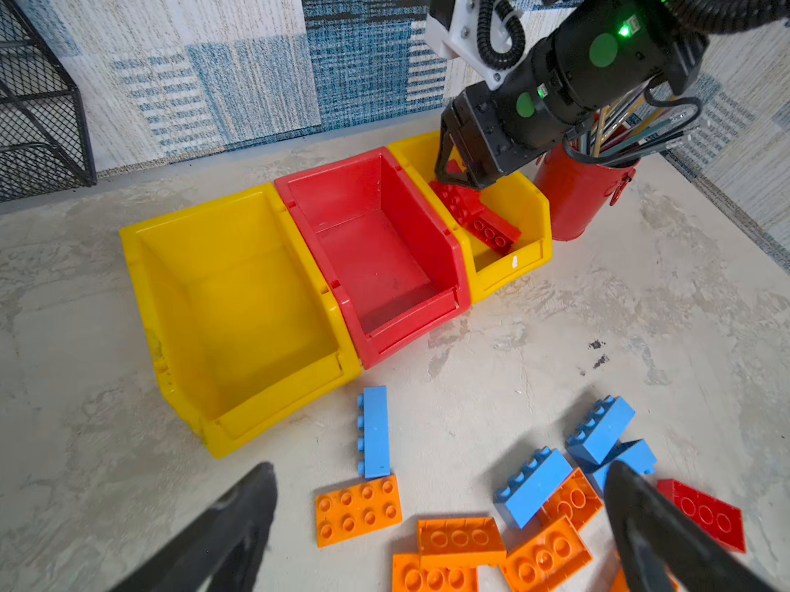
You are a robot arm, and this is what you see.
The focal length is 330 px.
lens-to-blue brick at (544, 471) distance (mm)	272
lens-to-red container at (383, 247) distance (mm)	386
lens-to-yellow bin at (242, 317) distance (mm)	322
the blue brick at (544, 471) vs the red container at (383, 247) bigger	red container
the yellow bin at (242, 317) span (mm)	181
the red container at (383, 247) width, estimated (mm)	116
